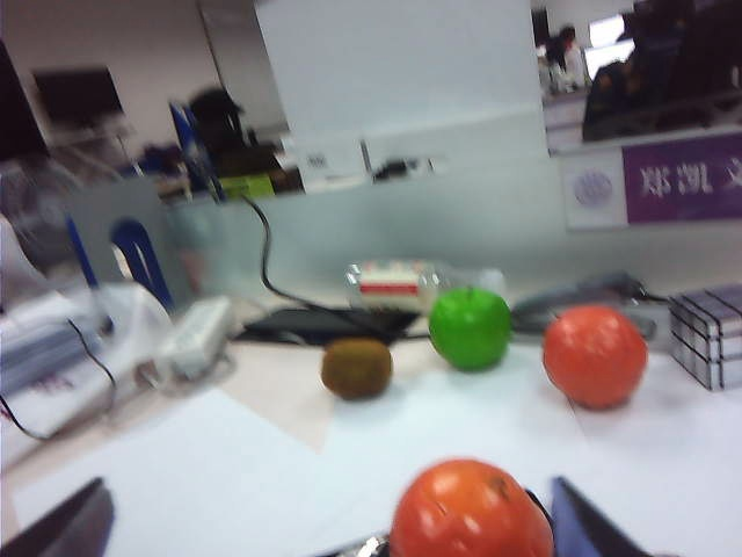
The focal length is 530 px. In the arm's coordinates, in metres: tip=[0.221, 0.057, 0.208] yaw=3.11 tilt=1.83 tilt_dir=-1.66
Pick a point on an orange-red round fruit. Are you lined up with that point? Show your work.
Orange-red round fruit: pixel (465, 507)
Going straight down, the gripper lands: below the image
Offset right in the image ≈ 0.023 m
Offset up in the image ≈ 0.124 m
Image right, in the arm's axes = (cos(yaw), sin(yaw)) = (cos(3.11), sin(3.11)) = (-1.000, 0.032)
Image up, in the arm's axes = (-sin(yaw), cos(yaw)) = (-0.032, -1.000)
Move = offset right × image right + offset up × image up = 0.023 × (-1.000, 0.032) + 0.124 × (-0.032, -1.000) = (-0.027, -0.123) m
Target = tip + move = (0.221, 0.057) + (-0.027, -0.123) = (0.194, -0.066) m
Length of the move = √((-0.027)² + (-0.123)²) = 0.126 m
Lined up (within 0.02 m)? 0.126 ≥ 0.02, so no
